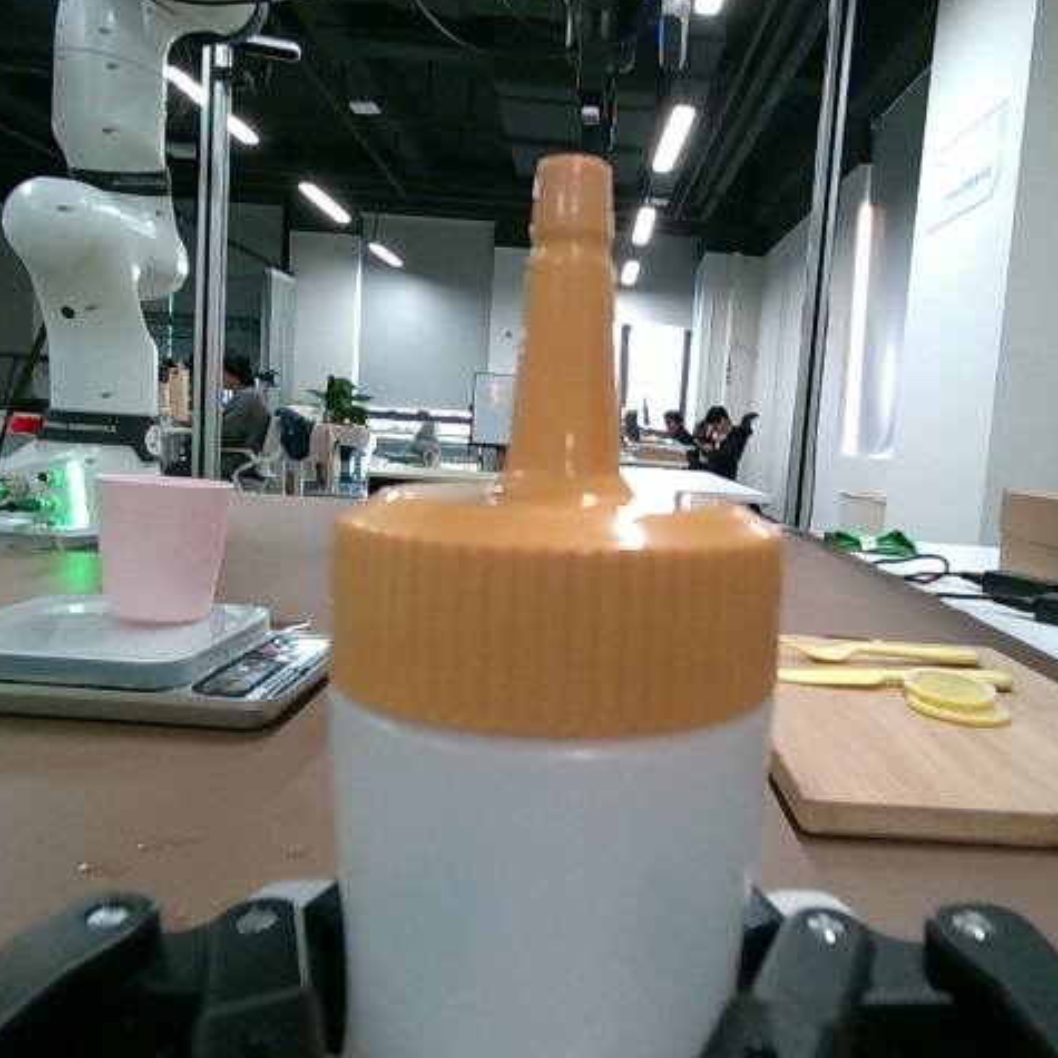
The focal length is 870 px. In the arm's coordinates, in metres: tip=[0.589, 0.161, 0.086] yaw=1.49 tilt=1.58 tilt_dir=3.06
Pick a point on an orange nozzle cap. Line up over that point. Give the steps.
Orange nozzle cap: pixel (555, 542)
Spot straight below the gripper: below the image
Gap right in the image ≈ -0.001 m
Gap up in the image ≈ -0.069 m (measured parallel to the ground, though from here the point appears above the landing spot)
Image right, in the arm's axes = (cos(yaw), sin(yaw)) = (cos(1.49), sin(1.49)) = (0.081, 0.997)
Image up, in the arm's axes = (-sin(yaw), cos(yaw)) = (-0.997, 0.081)
Move = gap right × image right + gap up × image up = -0.001 × (0.081, 0.997) + (-0.069) × (-0.997, 0.081) = (0.069, -0.007) m
Target = tip + move = (0.589, 0.161) + (0.069, -0.007) = (0.658, 0.154) m
Length of the move = √(0.069² + (-0.007)²) = 0.069 m
Lined up before moving (within 0.02 m)? 0.069 ≥ 0.02, so no
